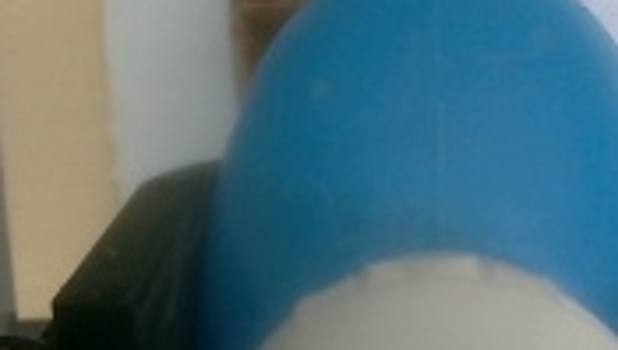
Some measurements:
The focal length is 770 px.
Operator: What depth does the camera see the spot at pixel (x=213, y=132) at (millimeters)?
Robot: Its depth is about 463 millimeters.
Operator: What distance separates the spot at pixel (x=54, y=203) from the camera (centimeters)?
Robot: About 49.9 centimeters from the camera.
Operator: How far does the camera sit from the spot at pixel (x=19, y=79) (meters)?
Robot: I'd say 0.503 meters.
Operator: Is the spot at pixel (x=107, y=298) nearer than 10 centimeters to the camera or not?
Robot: yes
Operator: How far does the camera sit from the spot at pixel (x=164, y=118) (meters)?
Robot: The spot at pixel (x=164, y=118) sits about 0.470 meters away.
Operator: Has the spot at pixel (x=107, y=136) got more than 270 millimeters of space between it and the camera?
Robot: yes
